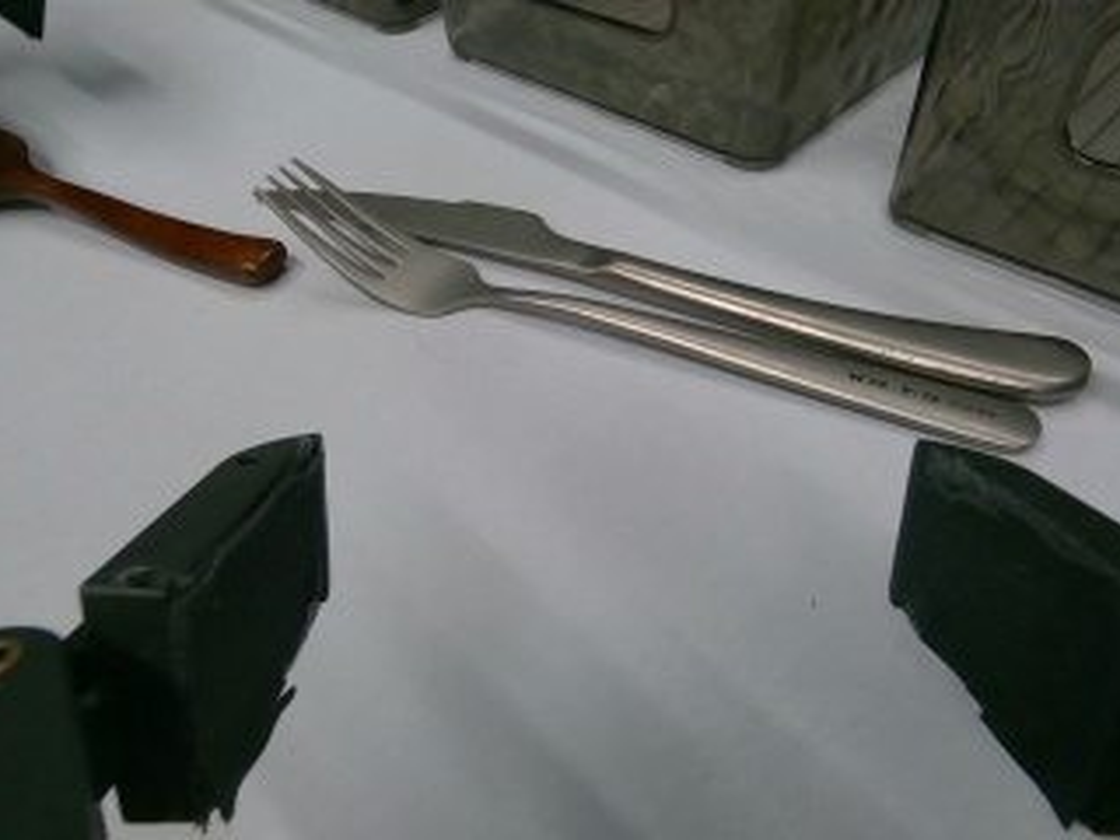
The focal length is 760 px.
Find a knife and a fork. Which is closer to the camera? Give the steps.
Knife: pixel (1023, 365), depth ≈ 15.9 cm
Fork: pixel (397, 271), depth ≈ 20.8 cm
Compare the depths: 15.9 < 20.8
Closer: knife
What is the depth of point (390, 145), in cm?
25.9
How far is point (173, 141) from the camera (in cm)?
28.0
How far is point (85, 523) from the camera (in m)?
0.167
